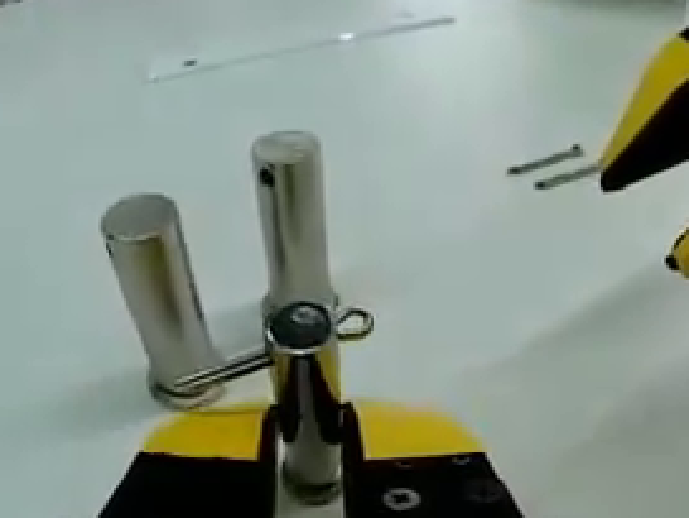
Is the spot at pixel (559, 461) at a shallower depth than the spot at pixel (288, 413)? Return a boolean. false
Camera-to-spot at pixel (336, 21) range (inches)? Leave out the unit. 18.4
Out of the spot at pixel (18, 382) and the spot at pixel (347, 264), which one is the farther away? spot at pixel (347, 264)
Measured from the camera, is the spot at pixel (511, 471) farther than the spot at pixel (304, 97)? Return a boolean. false
